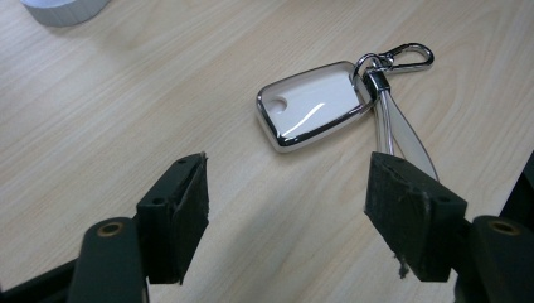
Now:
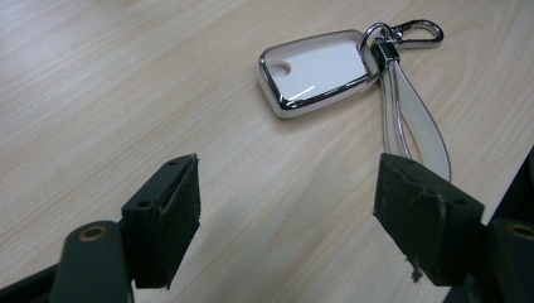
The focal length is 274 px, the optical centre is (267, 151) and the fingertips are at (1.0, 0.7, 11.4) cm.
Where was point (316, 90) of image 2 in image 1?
[312, 123]
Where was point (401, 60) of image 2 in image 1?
[392, 86]
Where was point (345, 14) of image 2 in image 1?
[337, 42]
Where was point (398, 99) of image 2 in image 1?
[390, 123]
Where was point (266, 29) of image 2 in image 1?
[262, 63]
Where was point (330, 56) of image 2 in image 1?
[324, 88]
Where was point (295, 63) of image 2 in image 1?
[291, 98]
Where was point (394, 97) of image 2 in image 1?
[387, 123]
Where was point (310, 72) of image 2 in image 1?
[305, 106]
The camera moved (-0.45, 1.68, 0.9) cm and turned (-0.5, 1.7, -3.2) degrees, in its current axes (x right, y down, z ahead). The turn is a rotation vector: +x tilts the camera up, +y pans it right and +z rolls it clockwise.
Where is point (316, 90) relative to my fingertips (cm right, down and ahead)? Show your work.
Same point in image 1: (312, 123)
Lens distortion: small
Without the rotation = (312, 123) rotated by (0.5, -1.7, 3.2) degrees = (305, 123)
Shift in y = 123 - 90 = 33 px
Pixels from centre = 123 - 151 = -28 px
Depth = (focal length · move down - pixels from centre · move ahead) / shift = (274 · 1.68 - (-28) · 0.9) / 33 = (460.32 - (-25.2)) / 33 = 485.52 / 33 = 14.7 cm
Right of the camera = (x - centre x) · depth / focal length = (316 - 267) · 14.7 / 274 = 2.6 cm
Down from the camera = (y - centre y) · depth / focal length = (90 - 151) · 14.7 / 274 = -3.3 cm
From the fingertips = (right, down, depth) - fingertips = (2.6, -3.3, 14.7) - (1.0, 0.7, 11.4) = (1.6, -4.0, 3.3) cm
Is that point where the fingertips would close? no
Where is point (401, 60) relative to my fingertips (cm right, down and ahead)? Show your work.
Same point in image 1: (392, 86)
Lens distortion: small
Without the rotation = (392, 86) rotated by (0.5, -1.7, 3.2) degrees = (386, 91)
Shift in y = 91 - 60 = 31 px
Pixels from centre = 91 - 151 = -60 px
Depth = (focal length · move down - pixels from centre · move ahead) / shift = (274 · 1.68 - (-60) · 0.9) / 31 = (460.32 - (-54)) / 31 = 514.32 / 31 = 16.6 cm
Right of the camera = (x - centre x) · depth / focal length = (401 - 267) · 16.6 / 274 = 8.1 cm
Down from the camera = (y - centre y) · depth / focal length = (60 - 151) · 16.6 / 274 = -5.5 cm
From the fingertips = (right, down, depth) - fingertips = (8.1, -5.5, 16.6) - (1.0, 0.7, 11.4) = (7.1, -6.2, 5.2) cm
Is that point where the fingertips would close? no
